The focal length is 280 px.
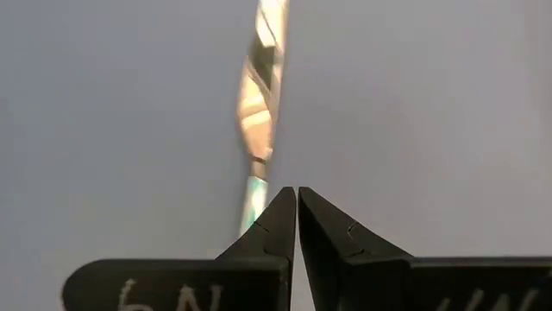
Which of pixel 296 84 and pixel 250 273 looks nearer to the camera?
pixel 250 273

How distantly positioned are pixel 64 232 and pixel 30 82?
0.083 m

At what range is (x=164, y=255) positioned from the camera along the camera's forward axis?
0.149 m

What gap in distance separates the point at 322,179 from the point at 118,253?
0.381 ft

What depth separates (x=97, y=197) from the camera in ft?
0.491

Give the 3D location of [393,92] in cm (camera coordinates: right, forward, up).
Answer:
(6.0, 14.0, 3.1)

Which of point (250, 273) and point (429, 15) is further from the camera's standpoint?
point (429, 15)

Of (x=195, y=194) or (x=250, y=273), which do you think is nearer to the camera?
(x=250, y=273)

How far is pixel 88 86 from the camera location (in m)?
0.147

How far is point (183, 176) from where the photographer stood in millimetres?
147

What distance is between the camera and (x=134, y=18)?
0.474ft

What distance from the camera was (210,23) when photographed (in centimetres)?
14.3

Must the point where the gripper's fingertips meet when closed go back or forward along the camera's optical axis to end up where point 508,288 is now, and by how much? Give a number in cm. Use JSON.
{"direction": "back", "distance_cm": 7.4}

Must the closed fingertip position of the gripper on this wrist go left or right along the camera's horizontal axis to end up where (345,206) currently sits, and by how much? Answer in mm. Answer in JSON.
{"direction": "right", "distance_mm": 26}

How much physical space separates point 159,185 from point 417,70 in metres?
0.145

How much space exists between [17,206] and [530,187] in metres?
0.270

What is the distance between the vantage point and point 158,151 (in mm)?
147

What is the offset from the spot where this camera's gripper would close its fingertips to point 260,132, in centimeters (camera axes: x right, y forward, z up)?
(-1.7, 3.4, 3.0)

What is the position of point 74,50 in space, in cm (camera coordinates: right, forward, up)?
(-10.5, 14.7, 5.5)

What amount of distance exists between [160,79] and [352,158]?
4.21 inches

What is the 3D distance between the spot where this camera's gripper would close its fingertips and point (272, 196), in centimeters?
3.7

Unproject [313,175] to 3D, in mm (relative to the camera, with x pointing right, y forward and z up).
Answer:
(20, 144, -11)

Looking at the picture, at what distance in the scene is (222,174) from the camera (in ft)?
0.479

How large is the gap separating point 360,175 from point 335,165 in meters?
0.014

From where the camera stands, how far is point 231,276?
0.034 meters
